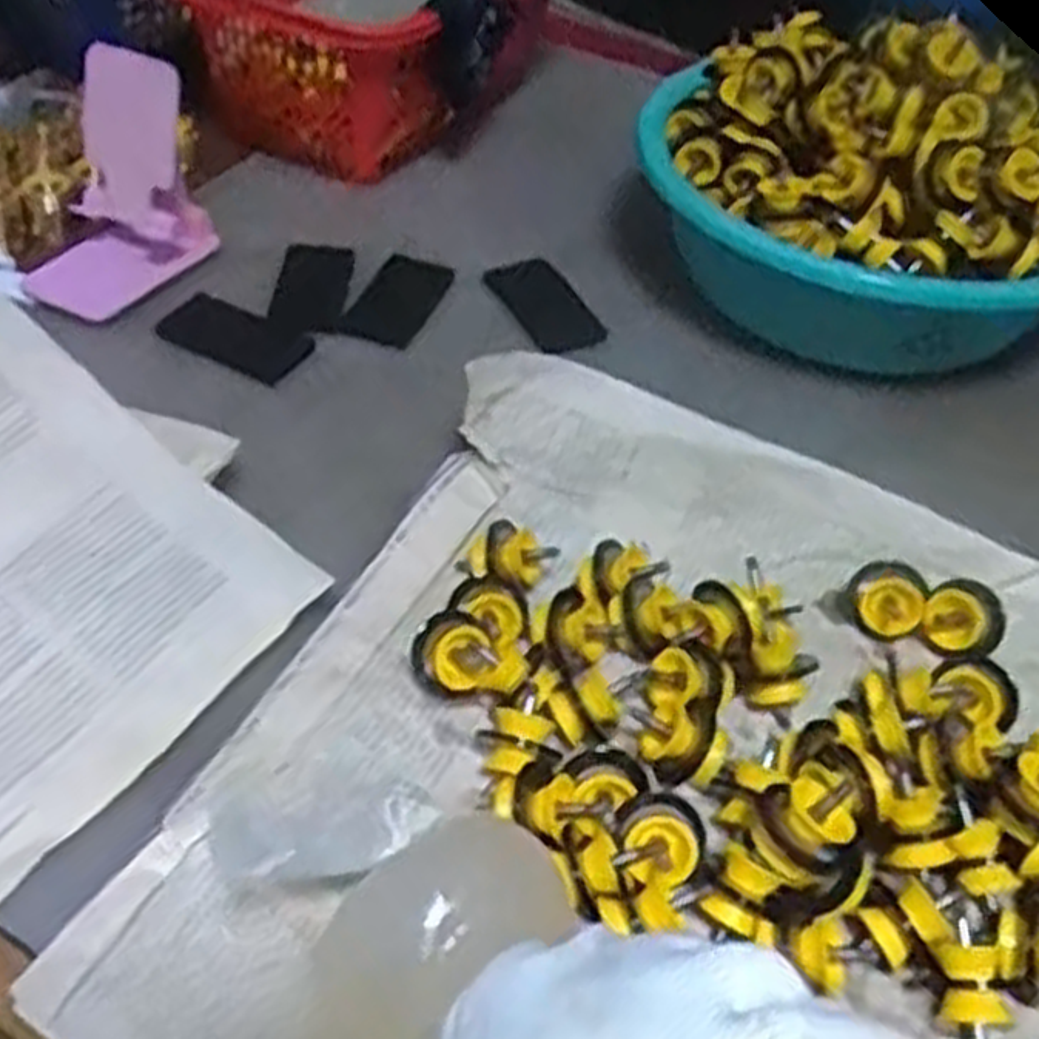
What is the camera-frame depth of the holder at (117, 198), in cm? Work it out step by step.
Edge pixels: (166, 62), (94, 323)
Real size across the view ~ 14.9 cm
Apparent size = sqrt((166 - 94)**2 + (323 - 62)**2) = 271 px
Focal length ~ 1220 px
Distance = focal length * real size / apparent size = 1220 * 14.9 / 271 = 67.1 cm
